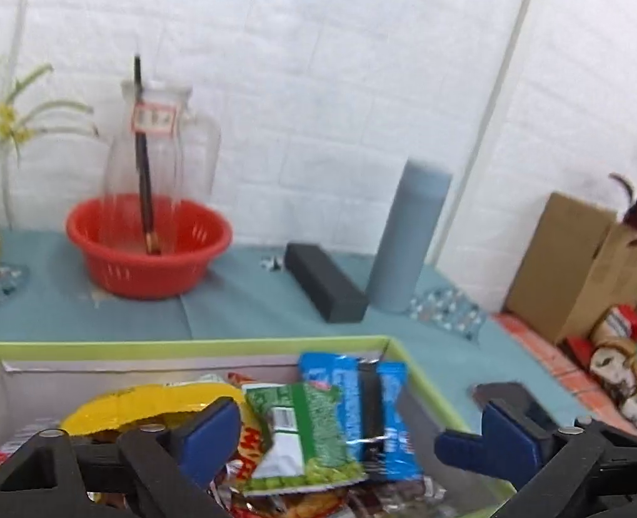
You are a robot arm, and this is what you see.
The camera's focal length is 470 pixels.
Any blue packet in view? Write 1 for yes and 0 for no. 1
Which is farther away in this picture, the green packet or pixel x=569, y=487? Answer in a sentence. It may not be in the frame, in which case answer "None". I'd go with the green packet.
Depth check: which is nearer the camera, pixel x=568, y=107 or pixel x=499, y=10? Answer in a sentence. It's pixel x=499, y=10.
Using depth, how far is the black case at x=324, y=282 from pixel x=231, y=495? Answer in a sentence. It may not be in the frame, in which case answer "None". I'd say 35.0 cm.
